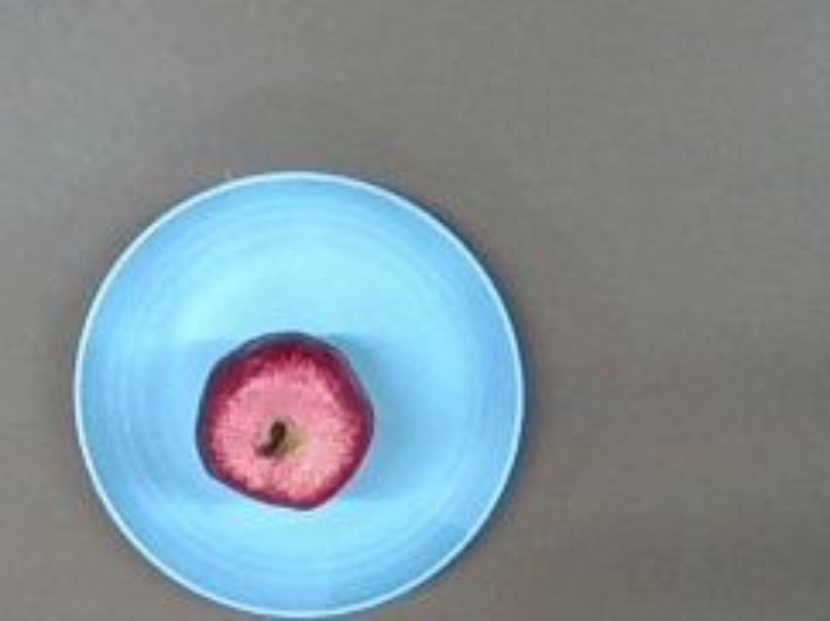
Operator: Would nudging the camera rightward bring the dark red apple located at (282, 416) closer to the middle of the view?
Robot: no
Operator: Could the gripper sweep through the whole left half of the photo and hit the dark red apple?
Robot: yes
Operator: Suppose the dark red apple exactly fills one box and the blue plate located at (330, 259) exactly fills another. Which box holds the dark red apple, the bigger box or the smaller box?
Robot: the smaller box
